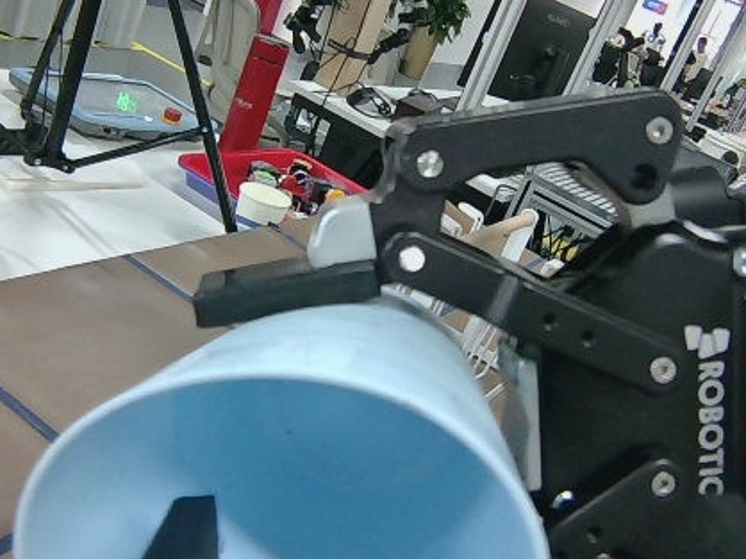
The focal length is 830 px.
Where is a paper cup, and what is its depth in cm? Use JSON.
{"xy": [379, 522], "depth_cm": 17.9}
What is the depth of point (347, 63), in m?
2.25
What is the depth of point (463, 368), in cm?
15.6
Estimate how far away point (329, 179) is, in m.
1.45
